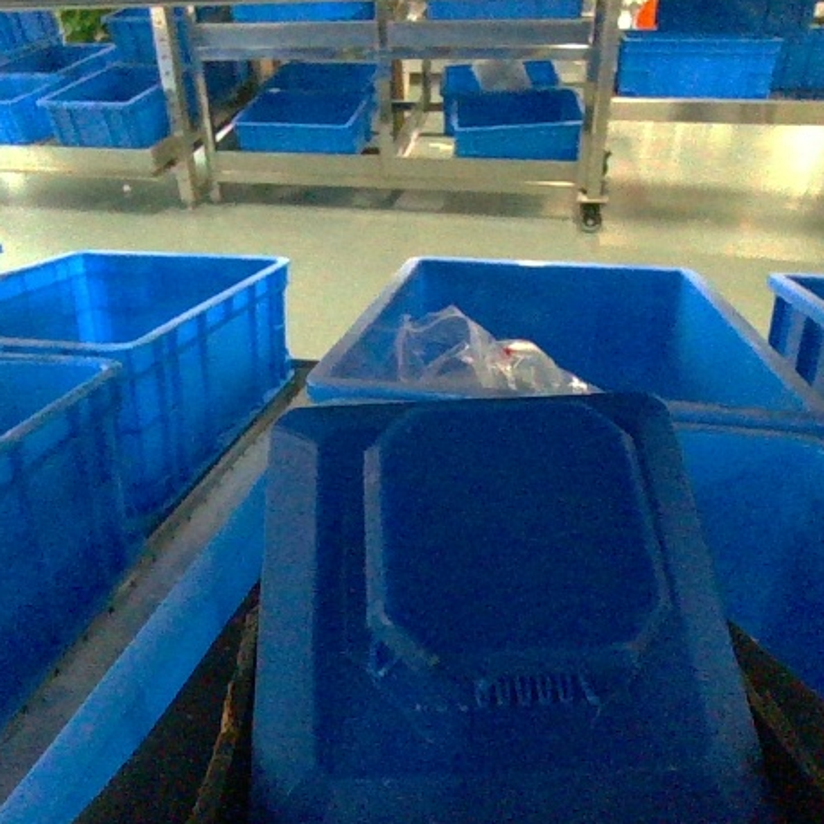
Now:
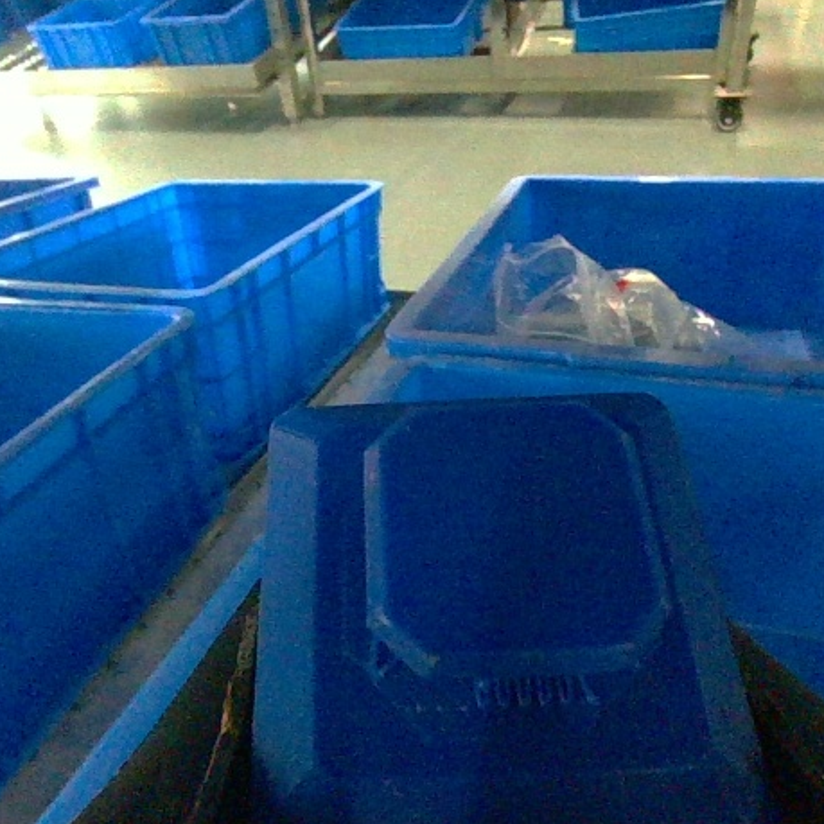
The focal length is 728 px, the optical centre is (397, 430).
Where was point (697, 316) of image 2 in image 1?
[572, 381]
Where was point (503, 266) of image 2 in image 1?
[402, 334]
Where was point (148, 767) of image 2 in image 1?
on the gripper
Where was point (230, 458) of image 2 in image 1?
[147, 508]
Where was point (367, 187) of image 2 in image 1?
[274, 262]
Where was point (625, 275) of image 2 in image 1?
[510, 344]
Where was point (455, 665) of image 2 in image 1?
on the gripper
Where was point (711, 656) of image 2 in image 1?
on the gripper
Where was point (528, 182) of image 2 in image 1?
[422, 262]
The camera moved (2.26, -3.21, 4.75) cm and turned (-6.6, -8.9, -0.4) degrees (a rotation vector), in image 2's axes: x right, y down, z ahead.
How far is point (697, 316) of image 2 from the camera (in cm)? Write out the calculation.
Same point in image 1: (572, 381)
Lens distortion: small
Corrected for the turn = (572, 381) rotated by (6.6, 8.9, 0.4) degrees = (702, 292)
Parallax in y = 292 − 316 = -24 px
Pixels from centre = 292 − 430 = -138 px
Depth = (focal length × move down − pixels from centre × move ahead) ÷ parallax = (728 × (-3.21) − (-138) × 4.75) ÷ (-24) = (-2336.88 − (-655.5)) ÷ (-24) = -1681.38 ÷ (-24) = 70.1 cm
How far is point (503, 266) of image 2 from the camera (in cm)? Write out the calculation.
Same point in image 1: (402, 334)
Lens distortion: small
Corrected for the turn = (402, 334) rotated by (6.6, 8.9, 0.4) degrees = (519, 245)
Parallax in y = 245 − 266 = -21 px
Pixels from centre = 245 − 430 = -185 px
Depth = (focal length × move down − pixels from centre × move ahead) ÷ parallax = (728 × (-3.21) − (-185) × 4.75) ÷ (-21) = (-2336.88 − (-878.75)) ÷ (-21) = -1458.13 ÷ (-21) = 69.4 cm
